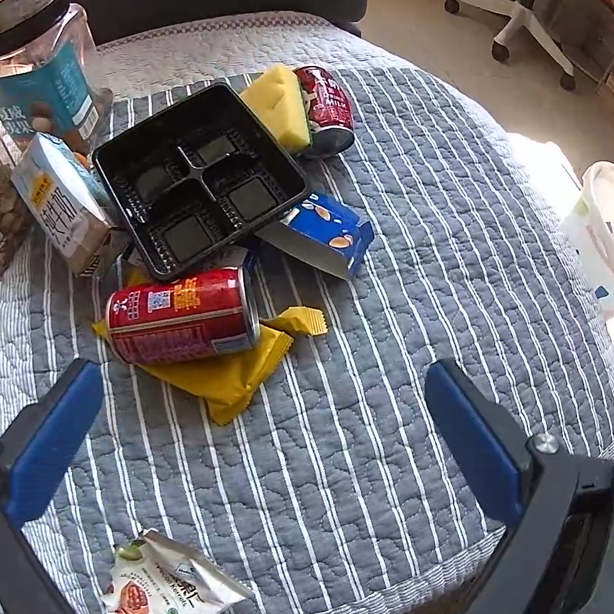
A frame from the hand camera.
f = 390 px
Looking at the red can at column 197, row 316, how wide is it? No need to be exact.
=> 4cm.
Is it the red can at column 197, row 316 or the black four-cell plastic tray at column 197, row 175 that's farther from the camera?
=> The black four-cell plastic tray.
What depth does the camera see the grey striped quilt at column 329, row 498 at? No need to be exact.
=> 21cm.
